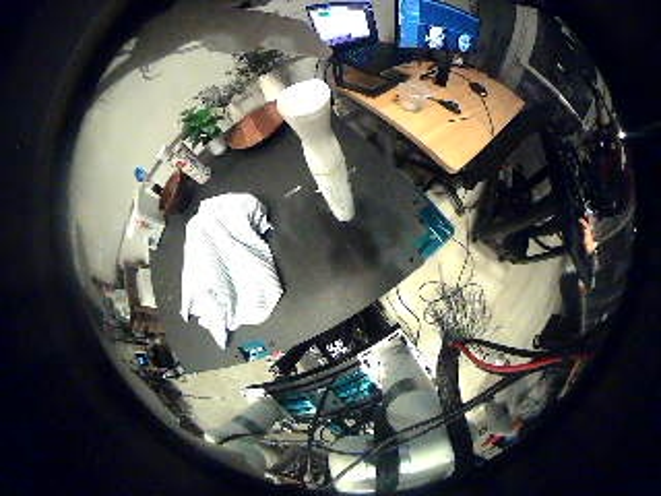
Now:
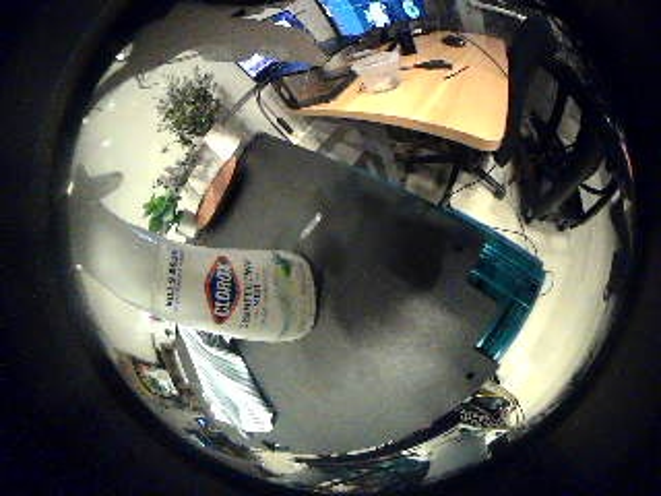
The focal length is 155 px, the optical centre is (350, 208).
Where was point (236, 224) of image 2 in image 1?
[281, 155]
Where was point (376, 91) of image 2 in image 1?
[404, 108]
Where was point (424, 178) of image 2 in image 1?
[408, 175]
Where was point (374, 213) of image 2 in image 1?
[383, 176]
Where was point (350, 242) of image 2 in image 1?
[369, 185]
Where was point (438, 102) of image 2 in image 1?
[436, 135]
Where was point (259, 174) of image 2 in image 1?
hidden
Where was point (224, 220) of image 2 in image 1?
[263, 148]
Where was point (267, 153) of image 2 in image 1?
hidden
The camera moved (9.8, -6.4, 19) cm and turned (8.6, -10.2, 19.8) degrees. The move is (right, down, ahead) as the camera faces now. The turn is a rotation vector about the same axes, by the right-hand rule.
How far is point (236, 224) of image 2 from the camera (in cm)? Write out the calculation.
In image 1: (281, 155)
Lens distortion: too large to triangulate
Depth by eye ≈ 30.8 cm
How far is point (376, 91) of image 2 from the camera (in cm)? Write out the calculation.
In image 1: (404, 108)
Lens distortion: too large to triangulate
Depth by eye ≈ 31.9 cm
